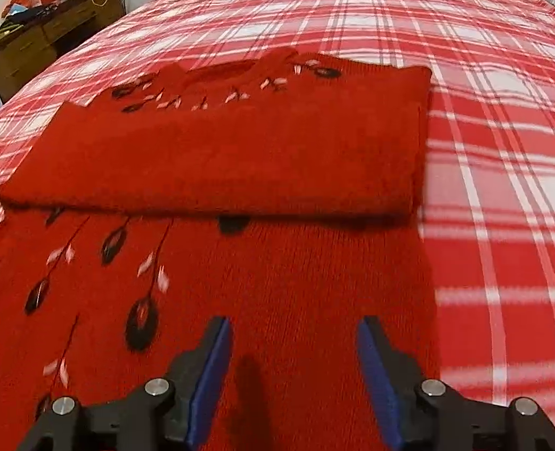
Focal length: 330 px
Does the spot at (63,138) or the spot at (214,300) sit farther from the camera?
the spot at (63,138)
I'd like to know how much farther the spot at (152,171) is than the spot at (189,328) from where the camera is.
0.064 m
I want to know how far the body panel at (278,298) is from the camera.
0.143 m
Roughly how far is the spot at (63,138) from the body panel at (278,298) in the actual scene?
0.273 m
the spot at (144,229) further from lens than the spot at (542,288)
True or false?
true
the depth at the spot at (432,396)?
0.066 m
